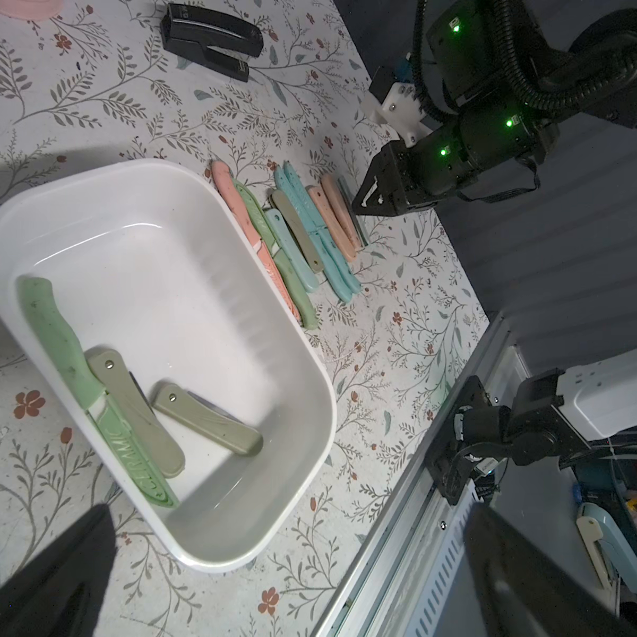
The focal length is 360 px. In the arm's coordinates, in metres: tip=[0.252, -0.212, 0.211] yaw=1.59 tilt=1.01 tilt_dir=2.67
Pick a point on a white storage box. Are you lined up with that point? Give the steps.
White storage box: pixel (165, 258)
Spot straight below the gripper: (140, 494)
Gap right in the image ≈ 0.013 m
Gap up in the image ≈ 0.171 m
Image right, in the arm's axes = (cos(yaw), sin(yaw)) = (cos(1.59), sin(1.59)) = (-0.019, 1.000)
Image up, in the arm's axes = (-sin(yaw), cos(yaw)) = (-1.000, -0.019)
Move = gap right · image right + gap up · image up = 0.013 · (-0.019, 1.000) + 0.171 · (-1.000, -0.019) = (-0.171, 0.010) m
New position = tip + move = (0.252, -0.212) + (-0.171, 0.010) = (0.081, -0.202) m
Length of the move = √((-0.171)² + 0.010²) = 0.171 m
Lined up (within 0.02 m)? 0.171 ≥ 0.02, so no
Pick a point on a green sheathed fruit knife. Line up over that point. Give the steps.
Green sheathed fruit knife: pixel (66, 352)
Spot straight below the gripper: (140, 494)
Gap right in the image ≈ -0.044 m
Gap up in the image ≈ 0.081 m
Image right, in the arm's axes = (cos(yaw), sin(yaw)) = (cos(1.59), sin(1.59)) = (-0.019, 1.000)
Image up, in the arm's axes = (-sin(yaw), cos(yaw)) = (-1.000, -0.019)
Move = gap right · image right + gap up · image up = -0.044 · (-0.019, 1.000) + 0.081 · (-1.000, -0.019) = (-0.080, -0.046) m
New position = tip + move = (0.252, -0.212) + (-0.080, -0.046) = (0.172, -0.258) m
Length of the move = √((-0.080)² + (-0.046)²) = 0.092 m
Lined up already (within 0.02 m)? 0.092 ≥ 0.02, so no
